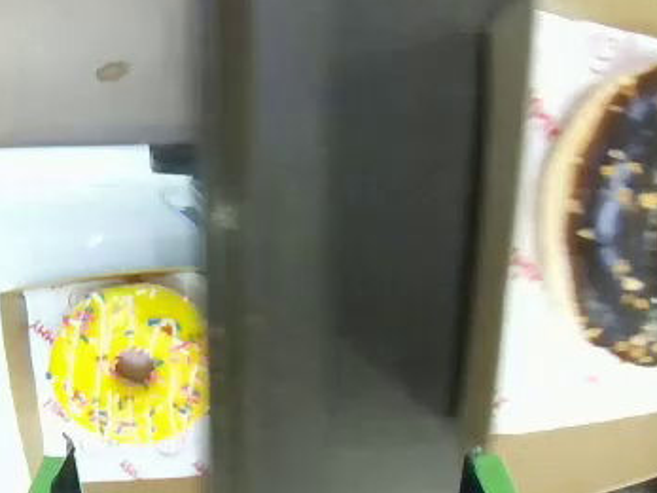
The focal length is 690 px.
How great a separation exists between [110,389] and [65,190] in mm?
108

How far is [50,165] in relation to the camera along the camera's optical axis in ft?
1.059

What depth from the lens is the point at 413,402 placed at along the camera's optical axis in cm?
24.1

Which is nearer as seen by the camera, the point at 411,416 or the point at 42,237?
the point at 411,416

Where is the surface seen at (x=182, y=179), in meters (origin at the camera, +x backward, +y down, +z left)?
(-0.344, -0.035, 0.074)

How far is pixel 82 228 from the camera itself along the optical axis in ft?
1.126

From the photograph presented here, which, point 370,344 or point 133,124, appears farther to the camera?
point 133,124

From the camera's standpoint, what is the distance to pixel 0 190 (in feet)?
1.051

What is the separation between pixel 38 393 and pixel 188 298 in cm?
10.4

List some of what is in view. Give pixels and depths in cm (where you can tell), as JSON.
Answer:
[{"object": "yellow donut", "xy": [129, 366], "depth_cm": 35.6}, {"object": "dark tray", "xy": [351, 192]}]

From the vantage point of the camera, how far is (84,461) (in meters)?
0.376

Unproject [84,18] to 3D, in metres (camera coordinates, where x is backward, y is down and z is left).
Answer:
(-0.337, -0.124, 0.128)

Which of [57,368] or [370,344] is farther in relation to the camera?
[57,368]

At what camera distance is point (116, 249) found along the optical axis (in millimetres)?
352

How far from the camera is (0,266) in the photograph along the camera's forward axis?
336 millimetres

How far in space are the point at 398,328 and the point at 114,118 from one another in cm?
20.7

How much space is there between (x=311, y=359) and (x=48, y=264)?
0.188m

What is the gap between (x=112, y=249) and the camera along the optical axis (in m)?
0.351
